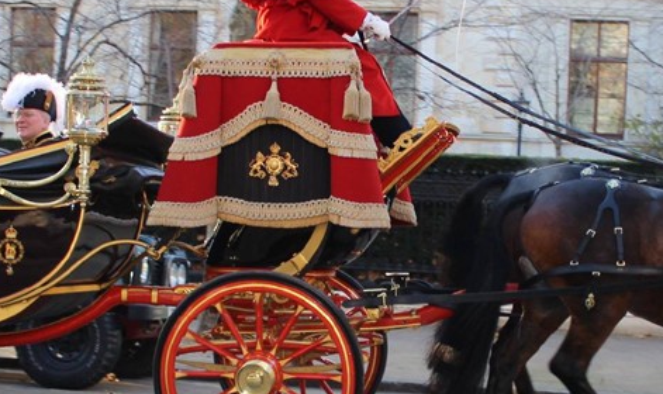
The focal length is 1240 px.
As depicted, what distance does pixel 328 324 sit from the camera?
18.9 feet

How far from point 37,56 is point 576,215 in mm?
14770

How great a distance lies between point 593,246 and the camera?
21.0 ft

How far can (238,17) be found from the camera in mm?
11581

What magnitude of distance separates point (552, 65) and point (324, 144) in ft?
66.1

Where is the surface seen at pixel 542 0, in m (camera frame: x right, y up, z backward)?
(4.37, 4.08, -26.08)

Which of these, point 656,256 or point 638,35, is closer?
point 656,256

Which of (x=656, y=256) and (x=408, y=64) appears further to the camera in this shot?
(x=408, y=64)

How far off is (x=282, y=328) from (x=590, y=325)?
1.61m

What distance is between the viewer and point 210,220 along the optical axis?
5.93m

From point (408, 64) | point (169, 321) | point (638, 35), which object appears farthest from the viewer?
point (638, 35)

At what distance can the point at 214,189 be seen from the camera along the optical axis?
19.6 ft

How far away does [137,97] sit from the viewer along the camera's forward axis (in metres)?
20.4

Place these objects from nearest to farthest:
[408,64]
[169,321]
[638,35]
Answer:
1. [169,321]
2. [408,64]
3. [638,35]

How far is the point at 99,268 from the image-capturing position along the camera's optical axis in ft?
21.2

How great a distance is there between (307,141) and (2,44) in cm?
1352

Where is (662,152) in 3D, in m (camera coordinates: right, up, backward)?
(6.47, 0.88, -24.88)

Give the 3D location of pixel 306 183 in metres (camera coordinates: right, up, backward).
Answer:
(-0.12, 0.06, -5.96)

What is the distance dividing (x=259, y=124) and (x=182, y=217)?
58cm

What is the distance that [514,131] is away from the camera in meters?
26.3

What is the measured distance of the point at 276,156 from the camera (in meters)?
5.97

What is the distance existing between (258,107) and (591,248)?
187 cm
